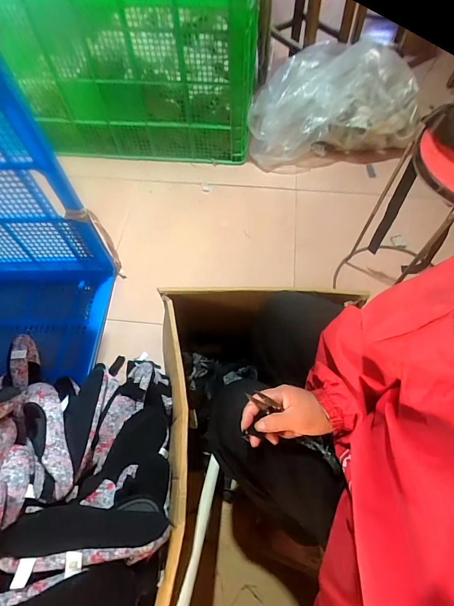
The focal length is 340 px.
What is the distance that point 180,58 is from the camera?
1.173 meters

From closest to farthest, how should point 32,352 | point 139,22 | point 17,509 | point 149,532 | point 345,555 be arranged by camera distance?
point 345,555 < point 149,532 < point 17,509 < point 32,352 < point 139,22

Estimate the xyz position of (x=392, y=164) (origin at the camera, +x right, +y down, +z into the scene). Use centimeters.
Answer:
(63.5, -53.3, 130.9)

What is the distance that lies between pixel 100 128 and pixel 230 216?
0.603 meters

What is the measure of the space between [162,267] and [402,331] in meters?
1.298

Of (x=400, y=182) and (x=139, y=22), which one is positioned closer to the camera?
(x=400, y=182)

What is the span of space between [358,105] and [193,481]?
131.4cm

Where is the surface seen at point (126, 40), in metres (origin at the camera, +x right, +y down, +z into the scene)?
(-0.311, -0.814, 1.055)

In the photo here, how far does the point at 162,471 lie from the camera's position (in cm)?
63.1

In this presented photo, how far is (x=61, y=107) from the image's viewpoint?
1325 mm

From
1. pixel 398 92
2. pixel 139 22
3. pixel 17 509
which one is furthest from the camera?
pixel 398 92

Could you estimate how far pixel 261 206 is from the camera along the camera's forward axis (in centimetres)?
138.0

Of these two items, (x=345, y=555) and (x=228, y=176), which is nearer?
(x=345, y=555)

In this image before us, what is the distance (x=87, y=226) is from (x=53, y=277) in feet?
0.900

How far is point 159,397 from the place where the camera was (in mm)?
718

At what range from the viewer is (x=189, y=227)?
144.3 cm

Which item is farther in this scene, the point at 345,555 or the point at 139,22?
the point at 139,22

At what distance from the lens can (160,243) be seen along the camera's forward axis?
4.850 ft

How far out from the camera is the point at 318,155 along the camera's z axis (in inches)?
52.44

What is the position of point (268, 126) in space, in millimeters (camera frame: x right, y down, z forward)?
(153, -646, 1245)

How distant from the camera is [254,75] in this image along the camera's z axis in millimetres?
1211

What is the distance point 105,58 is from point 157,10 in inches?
11.28

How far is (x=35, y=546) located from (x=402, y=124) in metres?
1.559
